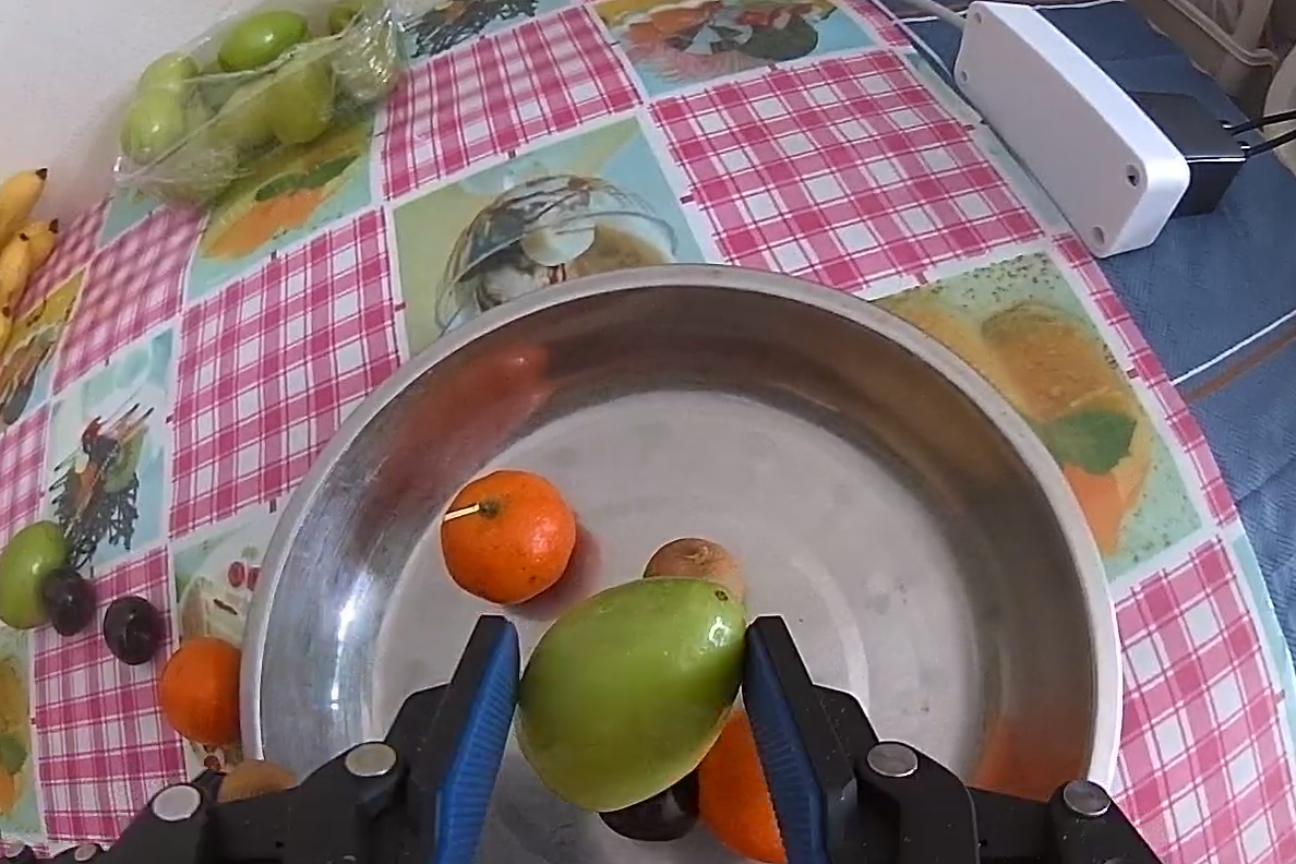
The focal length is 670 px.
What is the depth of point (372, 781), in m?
0.074
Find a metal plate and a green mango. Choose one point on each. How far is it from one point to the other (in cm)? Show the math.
Metal plate: pixel (776, 418), depth ≈ 19.7 cm
Green mango: pixel (631, 684), depth ≈ 11.4 cm
Offset across the image ≈ 6.8 cm
Depth offset = 19.7 - 11.4 = 8.3 cm
Distance = √(offset across the image² + depth offset²) = √(6.8² + 8.3²) = 10.7 cm
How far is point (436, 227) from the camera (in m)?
0.263
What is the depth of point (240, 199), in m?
0.315
